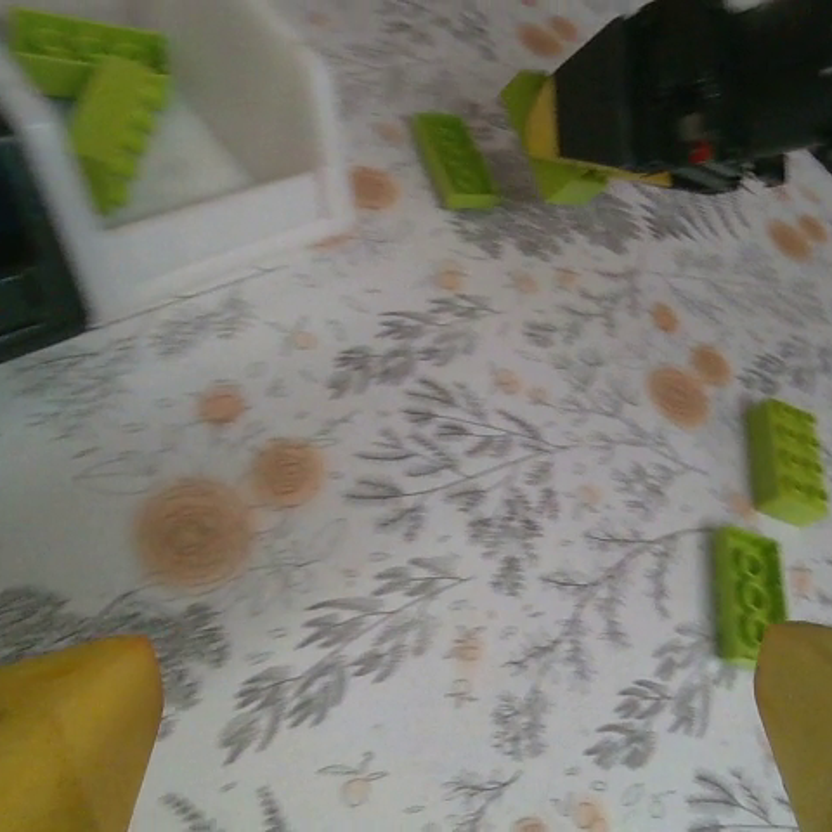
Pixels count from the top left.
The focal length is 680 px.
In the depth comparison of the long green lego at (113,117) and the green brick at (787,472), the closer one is the long green lego.
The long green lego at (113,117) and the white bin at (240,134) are 2 in apart.
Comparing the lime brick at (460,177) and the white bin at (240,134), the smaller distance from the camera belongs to the white bin.
